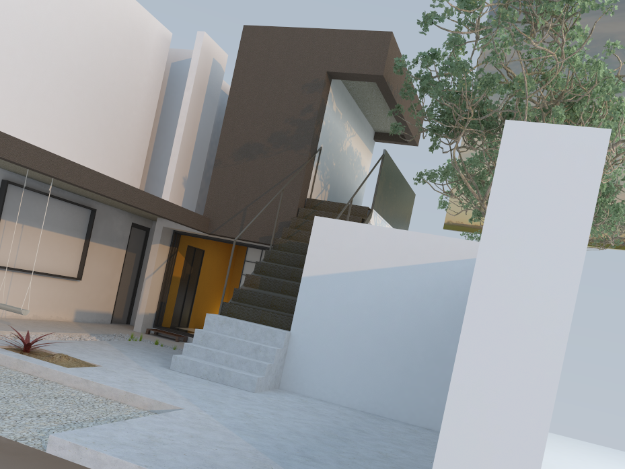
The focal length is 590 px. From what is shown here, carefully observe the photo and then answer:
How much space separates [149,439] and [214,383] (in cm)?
279

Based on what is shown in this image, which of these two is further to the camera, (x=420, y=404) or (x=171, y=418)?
(x=420, y=404)

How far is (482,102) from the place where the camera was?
9017 millimetres

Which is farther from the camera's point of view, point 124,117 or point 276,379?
point 124,117

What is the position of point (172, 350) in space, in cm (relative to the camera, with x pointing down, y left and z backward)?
(176, 213, -888)

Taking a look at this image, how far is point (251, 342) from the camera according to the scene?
23.9ft

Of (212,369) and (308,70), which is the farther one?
(308,70)

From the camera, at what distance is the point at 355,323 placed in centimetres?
721

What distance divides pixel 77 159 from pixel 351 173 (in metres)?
5.30

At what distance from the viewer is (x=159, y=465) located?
3439 millimetres

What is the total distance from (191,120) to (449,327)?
22.9ft

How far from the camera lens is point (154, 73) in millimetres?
11737

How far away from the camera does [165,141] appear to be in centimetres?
1253

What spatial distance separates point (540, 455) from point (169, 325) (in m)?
10.1

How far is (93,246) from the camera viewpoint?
35.3 ft

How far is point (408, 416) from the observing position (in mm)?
6809

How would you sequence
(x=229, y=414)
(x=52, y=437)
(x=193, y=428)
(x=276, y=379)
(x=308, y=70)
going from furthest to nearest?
1. (x=308, y=70)
2. (x=276, y=379)
3. (x=229, y=414)
4. (x=193, y=428)
5. (x=52, y=437)

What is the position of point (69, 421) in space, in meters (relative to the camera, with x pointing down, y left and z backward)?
(1.41, 1.84, -4.37)

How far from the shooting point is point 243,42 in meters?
11.0

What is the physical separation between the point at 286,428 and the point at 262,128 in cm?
646

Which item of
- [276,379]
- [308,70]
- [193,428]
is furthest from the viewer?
[308,70]

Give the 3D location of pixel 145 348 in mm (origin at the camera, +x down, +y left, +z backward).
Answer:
(1652, 2417, -8469)

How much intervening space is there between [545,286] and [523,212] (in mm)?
375
